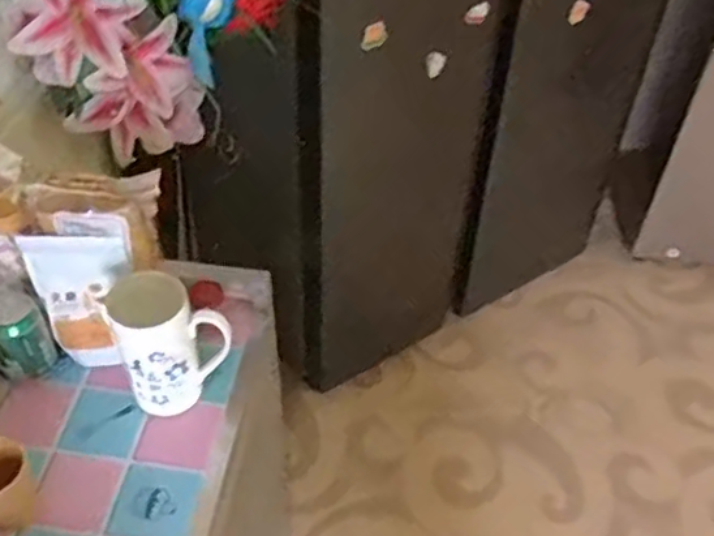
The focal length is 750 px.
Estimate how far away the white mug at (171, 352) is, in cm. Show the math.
Endpoints: (97, 303), (203, 388)
Real size ≈ 16.4 cm
Size in pixels = √((203 - 97)² + (388 - 303)²) = 136 px
Depth = focal length × real size / size in pixels = 750 × 16.4 / 136 = 90.4 cm
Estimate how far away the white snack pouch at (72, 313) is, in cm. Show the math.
Endpoints: (84, 235), (85, 367)
Real size ≈ 16.9 cm
Size in pixels = √((85 - 84)² + (367 - 235)²) = 132 px
Depth = focal length × real size / size in pixels = 750 × 16.9 / 132 = 96.0 cm
